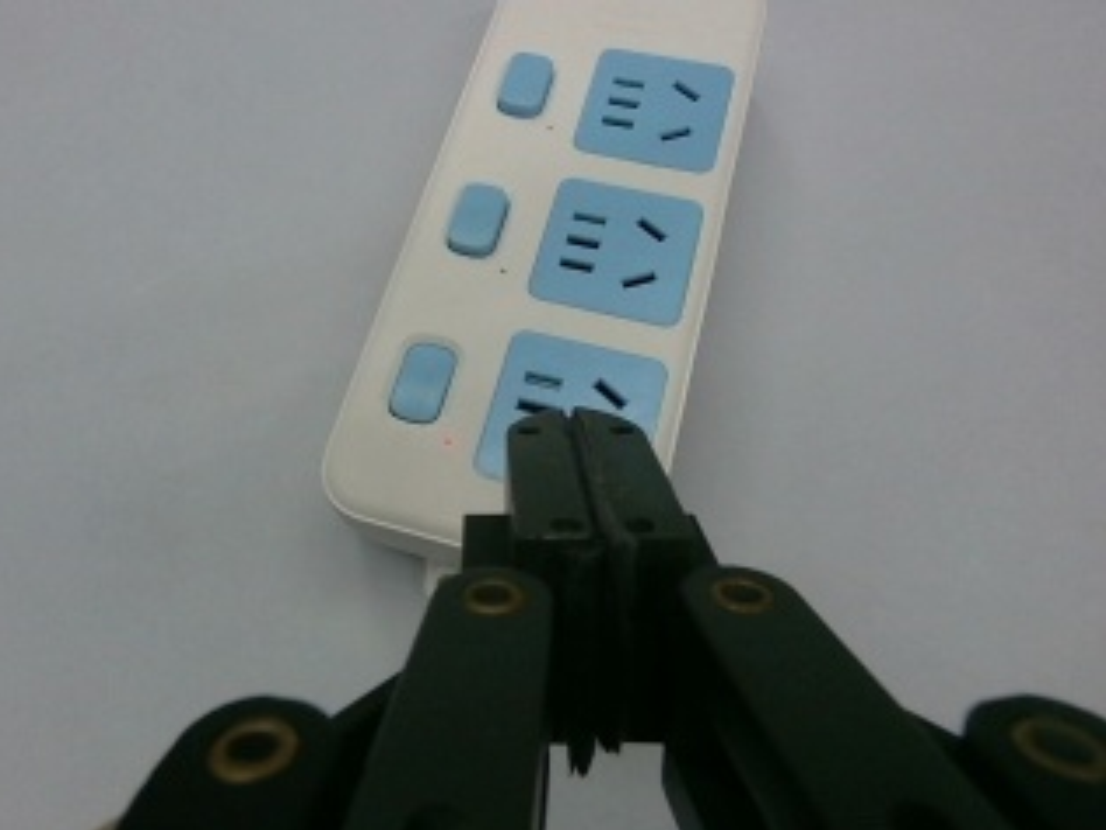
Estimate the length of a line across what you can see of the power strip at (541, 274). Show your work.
Physical size ≈ 6.9 cm
Opposite edges: (405, 244), (702, 311)
Size in the image = sqrt((702 - 405)^2 + (311 - 244)^2) = 304 px
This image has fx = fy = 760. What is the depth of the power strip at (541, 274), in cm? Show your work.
Distance from the camera = focal length * physical size / size in the image = 760 * 6.9 / 304 = 17.2 cm
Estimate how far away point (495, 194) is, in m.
0.178
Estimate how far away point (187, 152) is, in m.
0.230
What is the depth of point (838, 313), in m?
0.196
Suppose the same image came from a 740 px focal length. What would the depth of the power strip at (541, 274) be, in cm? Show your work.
Distance from the camera = focal length * physical size / size in the image = 740 * 6.9 / 304 = 16.8 cm
